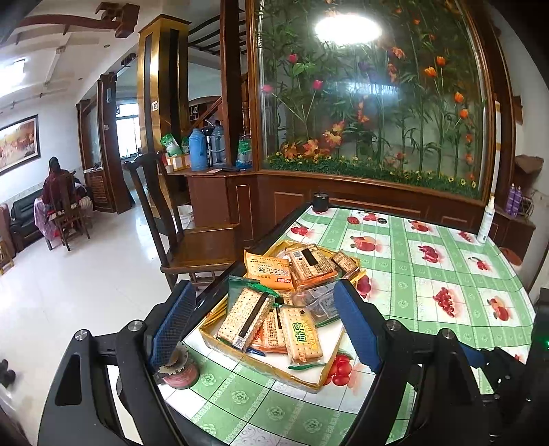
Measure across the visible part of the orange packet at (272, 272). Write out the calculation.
True span ~ 8.3 cm
Opposite edges: (246, 268), (291, 276)
Span in pixels = sqrt((291 - 246)**2 + (276 - 268)**2) = 46 px
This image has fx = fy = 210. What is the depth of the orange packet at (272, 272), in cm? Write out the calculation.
Depth = focal length * true span / span in pixels = 210 * 8.3 / 46 = 37.9 cm
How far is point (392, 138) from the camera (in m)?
1.124
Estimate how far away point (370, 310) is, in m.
0.080
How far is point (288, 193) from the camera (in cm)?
151.9
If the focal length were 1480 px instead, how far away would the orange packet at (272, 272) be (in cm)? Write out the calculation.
Depth = focal length * true span / span in pixels = 1480 * 8.3 / 46 = 267.0 cm
